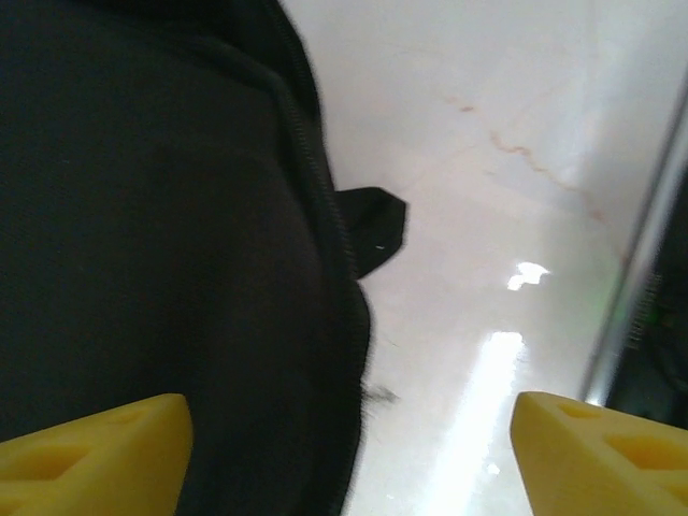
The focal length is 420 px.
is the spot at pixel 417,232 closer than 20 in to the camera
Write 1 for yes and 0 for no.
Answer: 1
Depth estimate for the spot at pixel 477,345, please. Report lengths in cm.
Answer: 22.9 cm.
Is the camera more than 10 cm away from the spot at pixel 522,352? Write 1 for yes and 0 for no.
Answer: 1
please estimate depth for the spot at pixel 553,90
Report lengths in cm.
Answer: 24.3 cm.
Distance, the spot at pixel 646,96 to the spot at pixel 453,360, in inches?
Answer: 7.4 in.
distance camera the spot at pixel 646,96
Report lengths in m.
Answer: 0.241 m.
